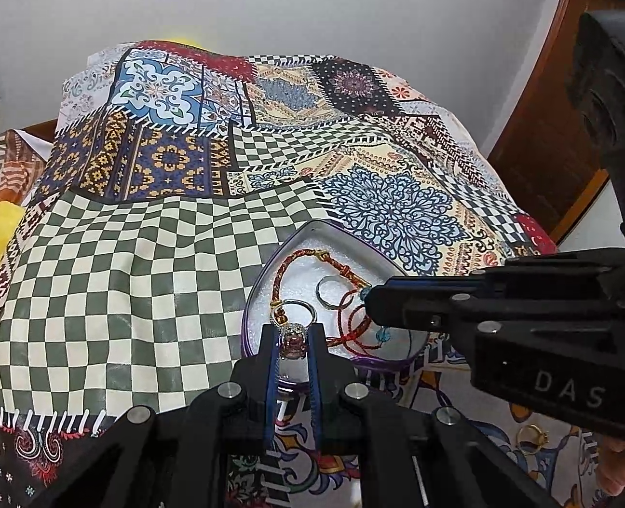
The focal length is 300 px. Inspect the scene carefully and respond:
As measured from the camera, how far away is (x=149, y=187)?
250mm

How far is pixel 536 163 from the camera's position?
4.777 feet

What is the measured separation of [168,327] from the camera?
0.514 feet

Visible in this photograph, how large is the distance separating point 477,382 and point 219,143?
1.150ft

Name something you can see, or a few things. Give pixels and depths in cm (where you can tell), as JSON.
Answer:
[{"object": "heart-shaped tin", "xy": [253, 308], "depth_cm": 14.5}, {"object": "patchwork bedspread", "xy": [111, 281], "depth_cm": 14.8}, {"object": "large reddish stone", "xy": [293, 345]}]

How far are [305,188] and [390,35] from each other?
1355 millimetres

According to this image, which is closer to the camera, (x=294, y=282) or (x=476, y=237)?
(x=294, y=282)

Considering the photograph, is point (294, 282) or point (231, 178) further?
point (231, 178)

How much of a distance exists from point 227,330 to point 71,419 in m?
0.111

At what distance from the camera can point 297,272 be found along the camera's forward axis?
0.166 metres

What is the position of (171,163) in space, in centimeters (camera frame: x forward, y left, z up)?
(28.0, 14.9, 9.7)

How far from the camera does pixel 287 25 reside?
3.164 ft

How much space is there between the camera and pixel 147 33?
778 millimetres

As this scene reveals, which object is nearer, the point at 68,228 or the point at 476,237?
the point at 68,228

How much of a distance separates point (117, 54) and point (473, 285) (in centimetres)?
53.5

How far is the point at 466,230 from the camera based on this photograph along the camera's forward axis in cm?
23.3

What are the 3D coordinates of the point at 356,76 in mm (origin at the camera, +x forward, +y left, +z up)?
(583, -104, 400)

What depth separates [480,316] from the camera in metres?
0.082
